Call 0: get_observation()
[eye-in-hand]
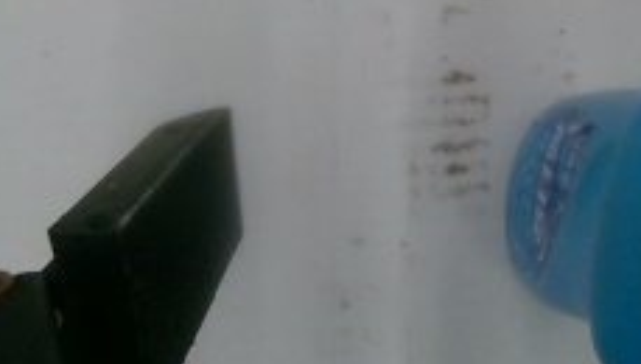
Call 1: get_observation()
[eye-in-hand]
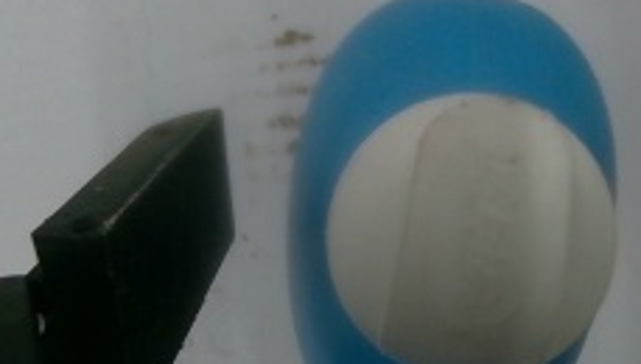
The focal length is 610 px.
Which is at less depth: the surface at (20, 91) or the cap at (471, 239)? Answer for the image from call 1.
Of the surface at (20, 91) and the cap at (471, 239), the one in front from the camera's view is the cap at (471, 239).
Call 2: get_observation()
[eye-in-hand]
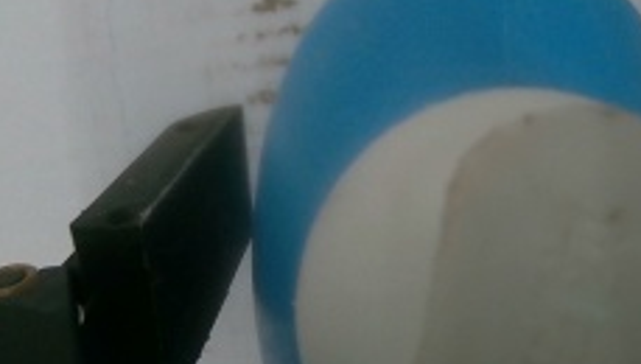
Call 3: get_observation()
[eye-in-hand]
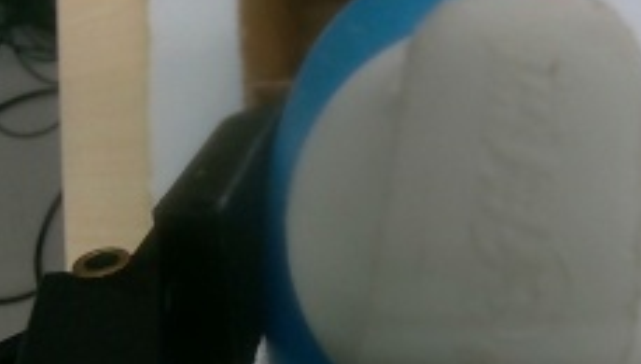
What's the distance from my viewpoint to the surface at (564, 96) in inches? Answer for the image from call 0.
Along the camera's viewing axis, the surface at (564, 96) is 11.2 in out.
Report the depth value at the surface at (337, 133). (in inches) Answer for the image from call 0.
The picture puts the surface at (337, 133) at a depth of 11.9 in.
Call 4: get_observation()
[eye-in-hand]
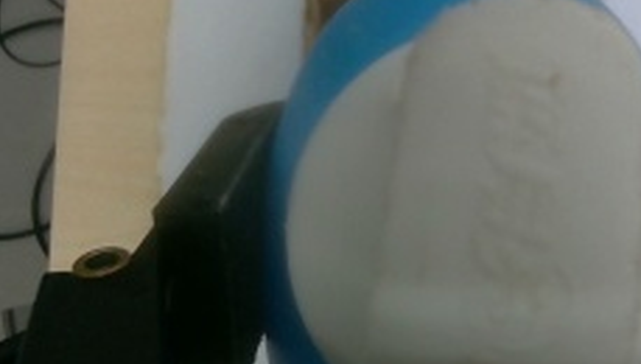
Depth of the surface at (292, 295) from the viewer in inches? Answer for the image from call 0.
The camera is separated from the surface at (292, 295) by 12.2 in.
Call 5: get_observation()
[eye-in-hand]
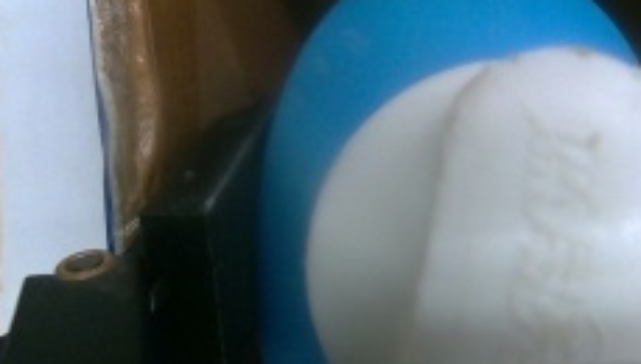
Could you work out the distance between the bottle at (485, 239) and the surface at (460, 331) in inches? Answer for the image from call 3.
Going straight from the bottle at (485, 239) to the surface at (460, 331) covers 0.4 in.
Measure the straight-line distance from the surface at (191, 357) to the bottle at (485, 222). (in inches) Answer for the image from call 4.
The distance from the surface at (191, 357) to the bottle at (485, 222) is 1.7 in.
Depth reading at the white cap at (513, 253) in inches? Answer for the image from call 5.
Seen from the camera, the white cap at (513, 253) lies at a depth of 2.4 in.
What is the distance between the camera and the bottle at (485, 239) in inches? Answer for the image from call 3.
Seen from the camera, the bottle at (485, 239) lies at a depth of 2.4 in.
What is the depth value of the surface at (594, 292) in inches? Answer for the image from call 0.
The surface at (594, 292) lies at roughly 5.7 in from the camera.
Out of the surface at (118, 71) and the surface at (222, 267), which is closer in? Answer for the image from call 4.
Between the surface at (118, 71) and the surface at (222, 267), the one that comes first in depth is the surface at (222, 267).
